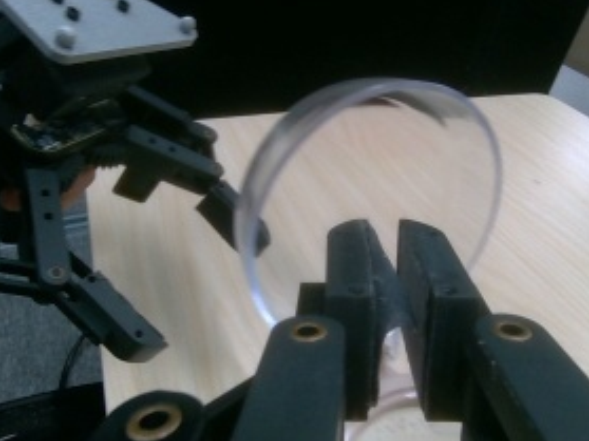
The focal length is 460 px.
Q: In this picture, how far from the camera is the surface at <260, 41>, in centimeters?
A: Looks like 96.5 centimeters.
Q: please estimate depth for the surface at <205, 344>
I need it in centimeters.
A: Somewhere near 26.7 centimeters.
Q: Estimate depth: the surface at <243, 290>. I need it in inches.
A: Looks like 11.8 inches.
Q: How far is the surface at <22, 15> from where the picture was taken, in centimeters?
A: 15.5 centimeters.
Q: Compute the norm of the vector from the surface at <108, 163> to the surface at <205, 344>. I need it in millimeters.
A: Estimated: 113 millimeters.
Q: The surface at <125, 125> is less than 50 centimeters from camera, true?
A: yes
